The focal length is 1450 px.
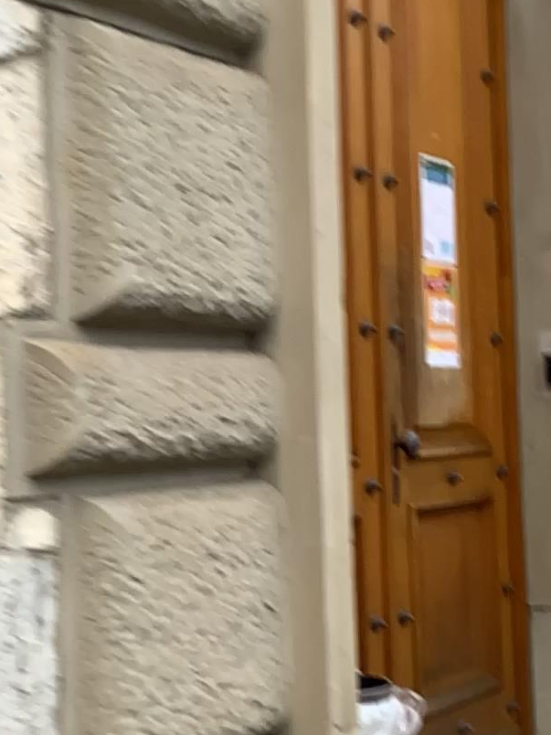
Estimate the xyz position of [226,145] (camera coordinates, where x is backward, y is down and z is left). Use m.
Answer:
(-2.57, -0.39, 0.09)

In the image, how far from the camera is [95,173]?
2333mm

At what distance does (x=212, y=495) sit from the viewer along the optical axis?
254 cm

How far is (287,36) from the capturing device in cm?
277

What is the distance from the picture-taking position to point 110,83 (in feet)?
7.70

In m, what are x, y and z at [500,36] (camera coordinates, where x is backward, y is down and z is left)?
(-4.52, -1.02, -0.69)

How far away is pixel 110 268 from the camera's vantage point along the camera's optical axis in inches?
92.0

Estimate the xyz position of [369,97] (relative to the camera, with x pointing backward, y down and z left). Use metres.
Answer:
(-3.84, -0.71, -0.25)

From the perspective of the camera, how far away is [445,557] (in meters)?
4.31

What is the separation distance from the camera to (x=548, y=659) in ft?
14.5

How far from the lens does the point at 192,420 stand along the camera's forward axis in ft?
8.16

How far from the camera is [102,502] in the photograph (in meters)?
2.32
